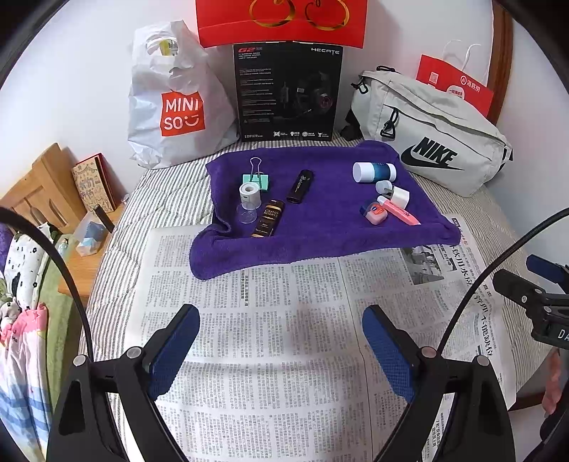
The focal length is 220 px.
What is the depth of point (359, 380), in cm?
17.9
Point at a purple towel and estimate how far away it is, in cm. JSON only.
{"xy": [326, 225], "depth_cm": 29.7}
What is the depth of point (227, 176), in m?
0.33
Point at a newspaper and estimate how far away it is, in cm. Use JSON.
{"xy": [281, 376], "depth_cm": 18.6}
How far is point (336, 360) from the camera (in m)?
0.19
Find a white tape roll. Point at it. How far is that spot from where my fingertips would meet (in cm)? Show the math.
Where the fingertips would meet: pixel (281, 303), depth ≈ 13.1 cm
White tape roll: pixel (249, 191), depth ≈ 30.8 cm
Ahead = object depth - fingertip depth = 30.8 - 13.1 = 17.7 cm
Right of the fingertips ≈ -4.6 cm
Down from the fingertips ≈ -11.5 cm
Total distance = √(ahead² + right² + down²) = √(17.7² + (-4.6)² + (-11.5)²) = 21.6 cm
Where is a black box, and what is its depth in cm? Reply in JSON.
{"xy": [287, 82], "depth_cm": 34.0}
